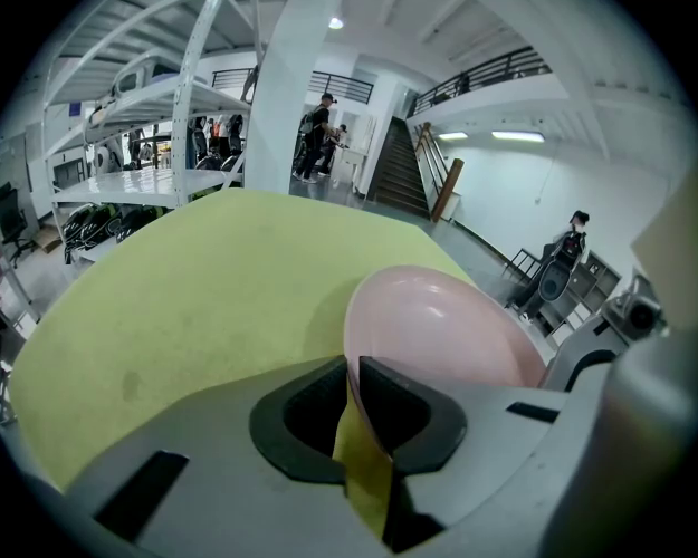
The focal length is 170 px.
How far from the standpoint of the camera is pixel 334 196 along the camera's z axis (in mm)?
2430

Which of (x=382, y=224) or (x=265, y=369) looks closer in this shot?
(x=265, y=369)

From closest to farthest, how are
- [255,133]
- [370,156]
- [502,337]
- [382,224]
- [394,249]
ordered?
[502,337] < [394,249] < [382,224] < [255,133] < [370,156]

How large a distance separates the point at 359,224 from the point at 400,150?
4.427 metres

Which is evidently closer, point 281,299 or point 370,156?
point 281,299

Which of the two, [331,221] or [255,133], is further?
[255,133]

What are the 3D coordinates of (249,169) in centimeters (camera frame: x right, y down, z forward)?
(-54.9, -60.4, 75.2)

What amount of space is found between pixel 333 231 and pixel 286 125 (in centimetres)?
88.9

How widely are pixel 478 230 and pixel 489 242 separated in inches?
16.47

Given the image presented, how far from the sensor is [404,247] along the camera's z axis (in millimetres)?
357

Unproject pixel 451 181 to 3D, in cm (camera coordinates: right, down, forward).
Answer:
(182.7, -174.1, 246.8)

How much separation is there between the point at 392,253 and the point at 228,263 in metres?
0.269

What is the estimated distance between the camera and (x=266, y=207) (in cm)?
33.8

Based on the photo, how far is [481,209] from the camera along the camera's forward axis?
2929 mm

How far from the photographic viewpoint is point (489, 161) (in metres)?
2.568

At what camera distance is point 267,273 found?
0.191m

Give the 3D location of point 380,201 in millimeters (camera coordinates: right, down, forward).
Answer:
(543, -1355, 2750)

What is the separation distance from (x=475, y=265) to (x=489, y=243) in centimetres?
153.7

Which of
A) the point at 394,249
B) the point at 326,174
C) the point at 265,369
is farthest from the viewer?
the point at 326,174

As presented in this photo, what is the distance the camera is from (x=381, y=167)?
244.7 centimetres

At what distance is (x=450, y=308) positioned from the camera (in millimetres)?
182

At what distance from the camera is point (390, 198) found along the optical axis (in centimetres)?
280.5

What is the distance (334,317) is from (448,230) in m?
3.404
